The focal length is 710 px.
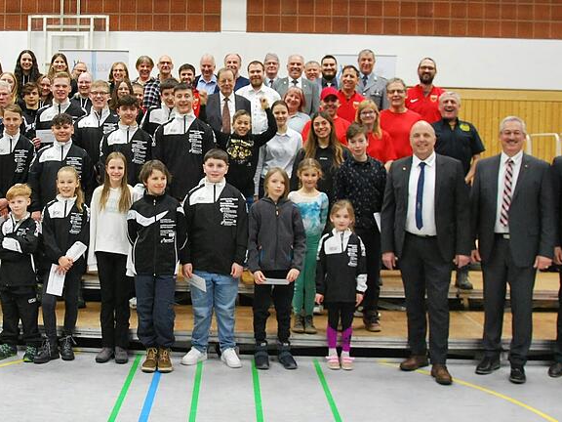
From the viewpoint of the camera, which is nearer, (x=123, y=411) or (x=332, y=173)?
(x=123, y=411)

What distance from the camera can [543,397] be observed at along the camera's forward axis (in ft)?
15.2

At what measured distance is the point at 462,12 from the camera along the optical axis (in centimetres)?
1214

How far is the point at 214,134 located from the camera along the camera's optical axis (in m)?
6.15

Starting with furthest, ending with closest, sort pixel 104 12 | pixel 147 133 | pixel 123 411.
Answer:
pixel 104 12, pixel 147 133, pixel 123 411

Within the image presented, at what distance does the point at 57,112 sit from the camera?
22.1 ft

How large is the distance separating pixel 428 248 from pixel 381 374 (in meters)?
0.97

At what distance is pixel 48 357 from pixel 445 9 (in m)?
9.36

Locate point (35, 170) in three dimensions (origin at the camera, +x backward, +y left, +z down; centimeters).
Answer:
(-595, 202, -33)

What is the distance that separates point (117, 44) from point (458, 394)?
30.6 ft

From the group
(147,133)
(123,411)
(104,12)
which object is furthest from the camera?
(104,12)

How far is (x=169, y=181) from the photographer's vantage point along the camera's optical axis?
17.5ft

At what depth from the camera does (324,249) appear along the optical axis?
527 cm

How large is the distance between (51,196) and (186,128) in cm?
124

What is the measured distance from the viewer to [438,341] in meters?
4.99

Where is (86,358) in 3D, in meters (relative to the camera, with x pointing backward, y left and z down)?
(-5.42, 1.46, 1.11)

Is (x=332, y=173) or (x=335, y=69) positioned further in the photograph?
(x=335, y=69)

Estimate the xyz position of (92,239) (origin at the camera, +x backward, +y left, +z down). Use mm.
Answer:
(-5354, 1399, 213)

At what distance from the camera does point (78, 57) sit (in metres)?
11.4

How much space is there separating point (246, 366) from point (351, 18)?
26.9 ft

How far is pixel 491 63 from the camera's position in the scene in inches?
476

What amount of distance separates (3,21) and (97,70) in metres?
2.25

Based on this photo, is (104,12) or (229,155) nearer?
(229,155)
